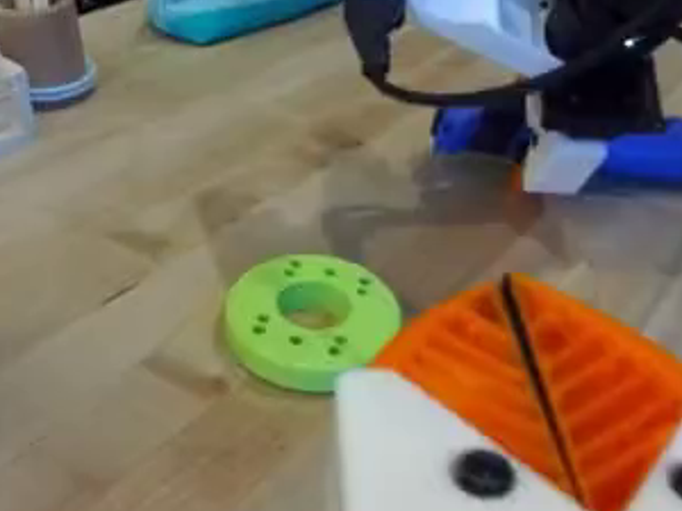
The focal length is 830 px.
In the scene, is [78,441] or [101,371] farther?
[101,371]

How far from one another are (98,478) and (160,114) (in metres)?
0.33

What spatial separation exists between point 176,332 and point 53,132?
8.90 inches

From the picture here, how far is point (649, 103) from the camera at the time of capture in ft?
1.48

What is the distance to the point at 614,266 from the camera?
500mm

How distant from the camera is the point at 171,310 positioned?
428 millimetres

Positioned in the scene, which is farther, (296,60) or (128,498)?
(296,60)

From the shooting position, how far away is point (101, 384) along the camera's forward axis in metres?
0.38

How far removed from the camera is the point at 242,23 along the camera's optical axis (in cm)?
72.0

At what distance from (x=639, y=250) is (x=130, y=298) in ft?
1.00

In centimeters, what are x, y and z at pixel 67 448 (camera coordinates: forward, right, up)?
(34.8, -11.8, -8.3)

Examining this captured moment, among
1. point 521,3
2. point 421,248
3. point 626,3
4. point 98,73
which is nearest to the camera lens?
point 626,3

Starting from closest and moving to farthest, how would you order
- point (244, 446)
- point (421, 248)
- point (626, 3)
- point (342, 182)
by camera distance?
1. point (244, 446)
2. point (626, 3)
3. point (421, 248)
4. point (342, 182)

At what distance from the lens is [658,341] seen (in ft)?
1.48

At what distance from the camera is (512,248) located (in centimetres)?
50.5

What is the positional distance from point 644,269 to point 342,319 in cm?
19.7

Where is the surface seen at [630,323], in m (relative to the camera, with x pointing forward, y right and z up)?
(0.460, 0.157, -0.037)

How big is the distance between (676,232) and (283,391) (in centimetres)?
29.2

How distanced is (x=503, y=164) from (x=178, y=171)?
22.5 centimetres

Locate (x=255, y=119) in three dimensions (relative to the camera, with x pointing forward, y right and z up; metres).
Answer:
(0.607, -0.063, 0.100)

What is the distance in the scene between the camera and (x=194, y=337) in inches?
16.22

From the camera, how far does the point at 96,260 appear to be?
0.45m

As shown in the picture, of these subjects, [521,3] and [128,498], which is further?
[521,3]
